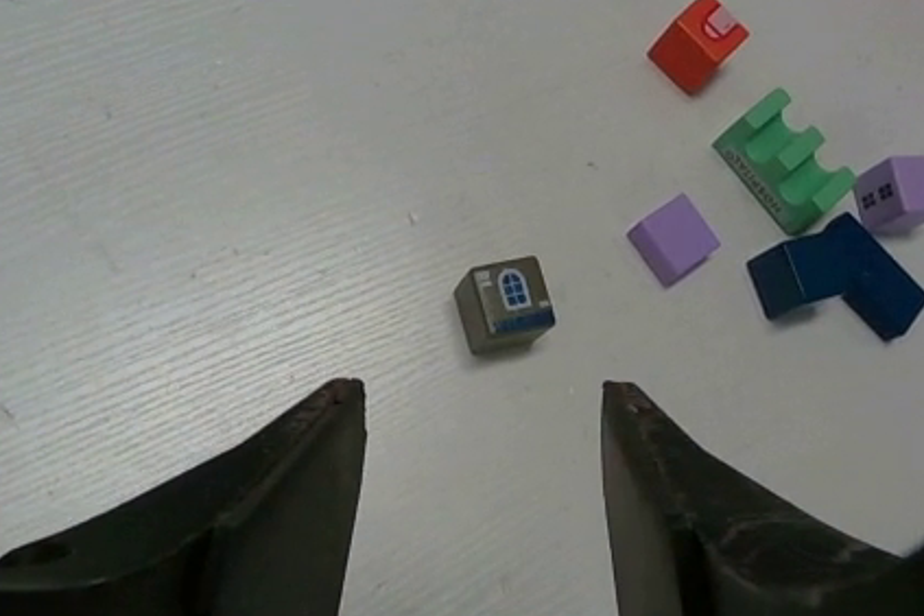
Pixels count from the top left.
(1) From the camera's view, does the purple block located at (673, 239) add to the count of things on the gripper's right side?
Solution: yes
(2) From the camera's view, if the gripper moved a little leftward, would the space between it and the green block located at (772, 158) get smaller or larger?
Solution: larger
